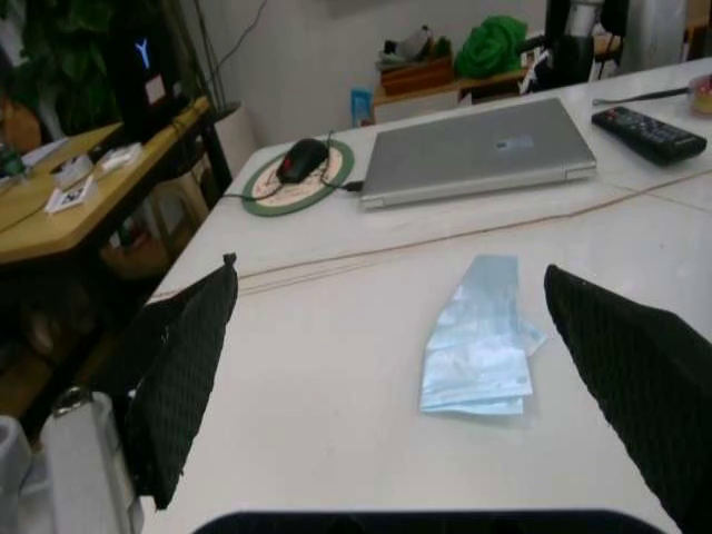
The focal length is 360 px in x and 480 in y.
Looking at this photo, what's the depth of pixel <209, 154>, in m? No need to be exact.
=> 1.51 metres
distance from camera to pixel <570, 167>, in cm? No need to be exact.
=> 45 centimetres
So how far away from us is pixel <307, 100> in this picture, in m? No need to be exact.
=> 2.37 metres
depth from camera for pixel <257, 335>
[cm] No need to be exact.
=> 42 centimetres
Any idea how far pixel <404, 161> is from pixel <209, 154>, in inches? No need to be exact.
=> 47 inches
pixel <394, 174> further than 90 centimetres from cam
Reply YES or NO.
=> NO
